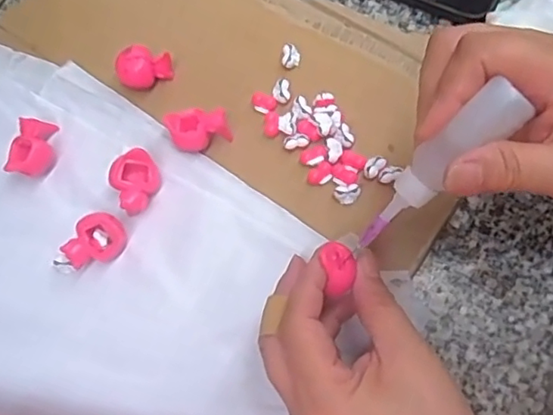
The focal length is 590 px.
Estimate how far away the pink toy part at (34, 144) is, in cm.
33.5
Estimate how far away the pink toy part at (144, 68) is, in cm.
34.7
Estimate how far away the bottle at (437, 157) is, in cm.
24.8
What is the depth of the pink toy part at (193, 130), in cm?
33.5
